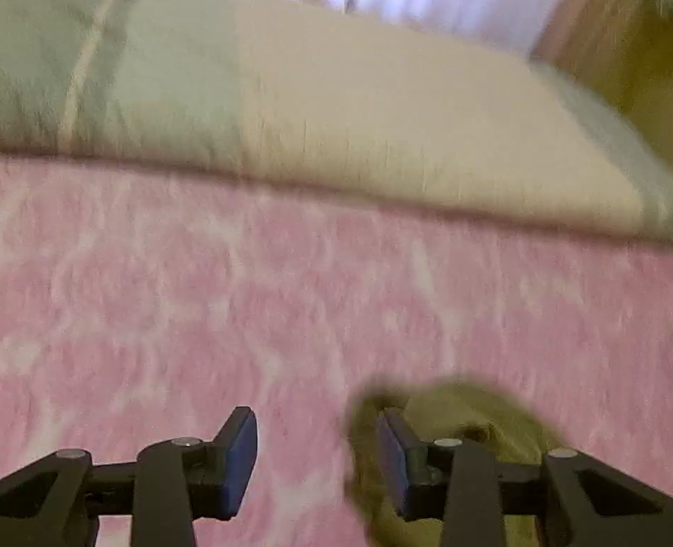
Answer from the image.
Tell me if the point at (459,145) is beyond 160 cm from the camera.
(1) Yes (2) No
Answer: 2
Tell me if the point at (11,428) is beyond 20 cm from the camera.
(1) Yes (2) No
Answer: 1
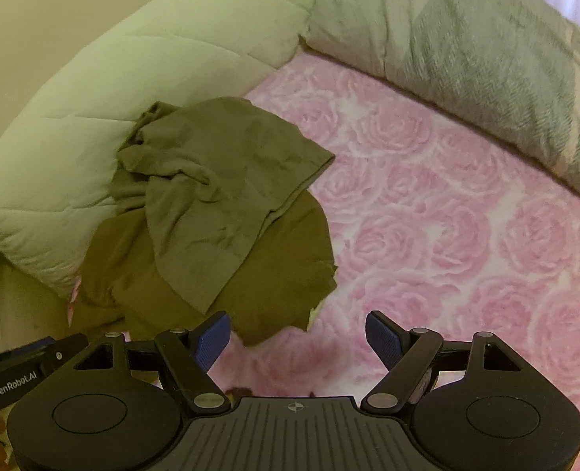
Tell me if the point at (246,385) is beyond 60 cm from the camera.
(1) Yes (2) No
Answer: 2
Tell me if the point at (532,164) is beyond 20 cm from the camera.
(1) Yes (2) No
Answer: 1
